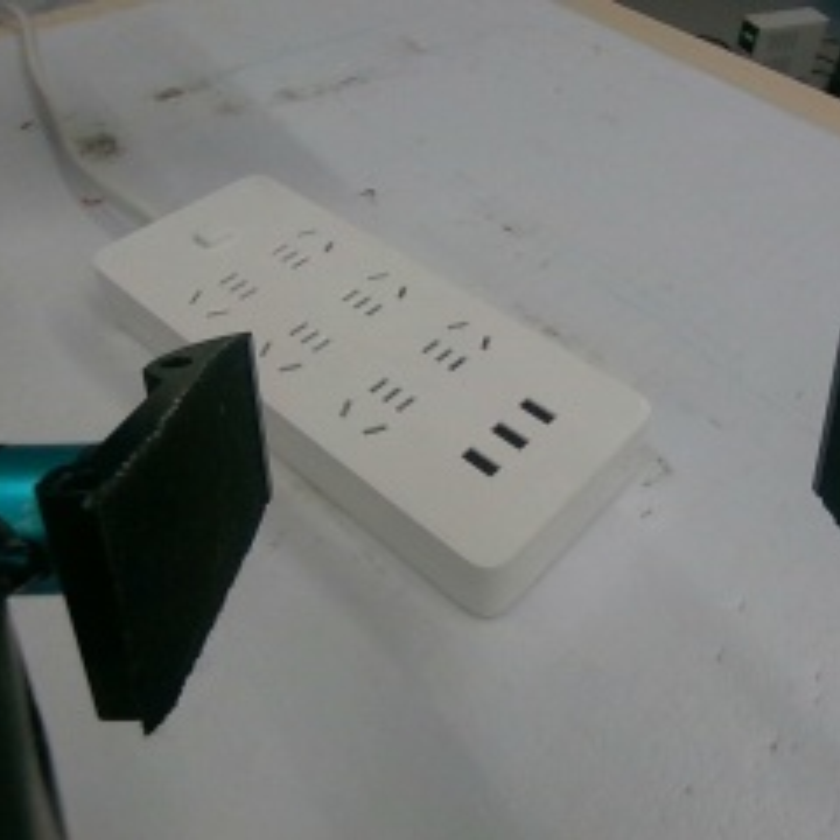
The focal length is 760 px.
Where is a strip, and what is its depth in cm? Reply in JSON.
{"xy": [379, 404], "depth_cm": 24.9}
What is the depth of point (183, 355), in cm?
10.0
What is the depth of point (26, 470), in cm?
8.2
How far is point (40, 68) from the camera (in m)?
0.47
